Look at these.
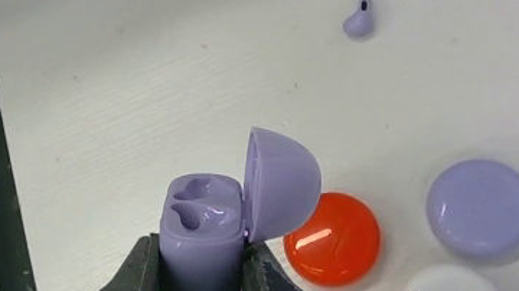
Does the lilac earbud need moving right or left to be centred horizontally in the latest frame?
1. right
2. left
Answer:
2.
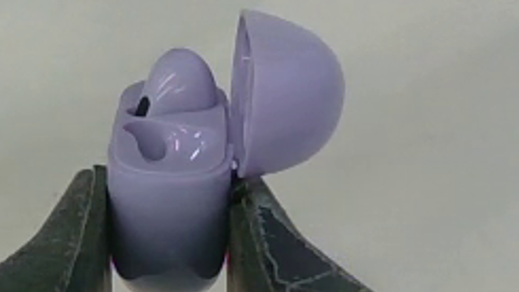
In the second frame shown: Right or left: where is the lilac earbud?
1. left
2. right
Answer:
1.
